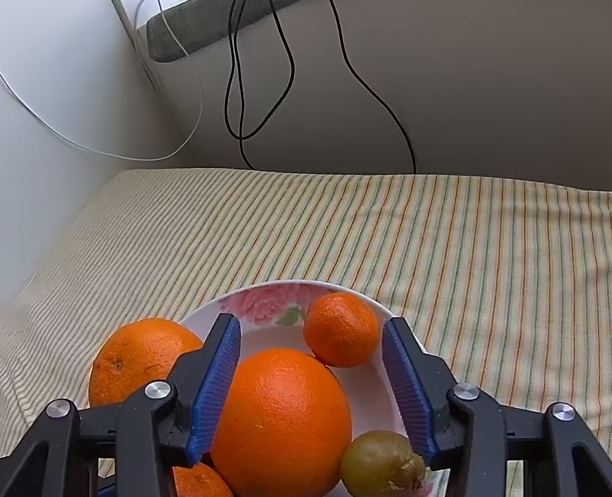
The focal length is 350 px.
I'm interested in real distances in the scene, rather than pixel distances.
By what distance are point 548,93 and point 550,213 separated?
7.03 inches

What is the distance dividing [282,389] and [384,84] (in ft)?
1.179

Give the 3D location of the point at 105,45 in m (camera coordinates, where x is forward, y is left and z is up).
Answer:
(0.421, 0.327, 0.323)

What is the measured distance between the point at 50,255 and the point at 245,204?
32.3 cm

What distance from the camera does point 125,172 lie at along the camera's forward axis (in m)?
0.485

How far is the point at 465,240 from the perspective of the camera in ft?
0.746

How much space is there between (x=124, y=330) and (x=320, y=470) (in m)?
0.112

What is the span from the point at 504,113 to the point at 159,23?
0.497 metres

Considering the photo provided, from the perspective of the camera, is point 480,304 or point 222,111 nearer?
point 480,304

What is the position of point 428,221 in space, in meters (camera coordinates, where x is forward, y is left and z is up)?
(0.249, -0.091, 0.020)

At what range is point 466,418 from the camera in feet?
0.216

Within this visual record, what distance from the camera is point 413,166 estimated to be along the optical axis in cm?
44.2

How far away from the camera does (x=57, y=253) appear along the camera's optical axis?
393mm

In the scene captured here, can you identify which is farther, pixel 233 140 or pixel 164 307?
pixel 233 140

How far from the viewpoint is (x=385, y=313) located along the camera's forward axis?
176 mm

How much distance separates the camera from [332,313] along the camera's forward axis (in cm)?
15.6

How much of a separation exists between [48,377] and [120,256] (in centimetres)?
15.5

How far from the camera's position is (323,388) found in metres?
0.133

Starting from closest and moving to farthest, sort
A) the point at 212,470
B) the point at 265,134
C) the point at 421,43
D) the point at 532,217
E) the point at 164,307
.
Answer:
the point at 212,470 → the point at 532,217 → the point at 164,307 → the point at 421,43 → the point at 265,134

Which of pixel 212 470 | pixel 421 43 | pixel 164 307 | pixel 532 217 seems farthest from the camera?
pixel 421 43

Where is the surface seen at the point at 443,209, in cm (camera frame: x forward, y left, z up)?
(25.1, -10.6, 3.0)

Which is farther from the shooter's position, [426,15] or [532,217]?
[426,15]

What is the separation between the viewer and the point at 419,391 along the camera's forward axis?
0.077 metres
